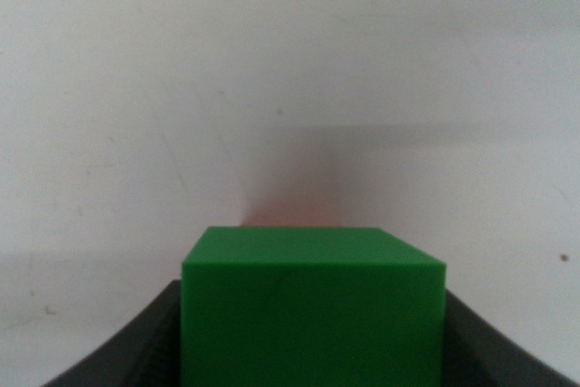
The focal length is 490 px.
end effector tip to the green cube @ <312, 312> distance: 1.9 centimeters
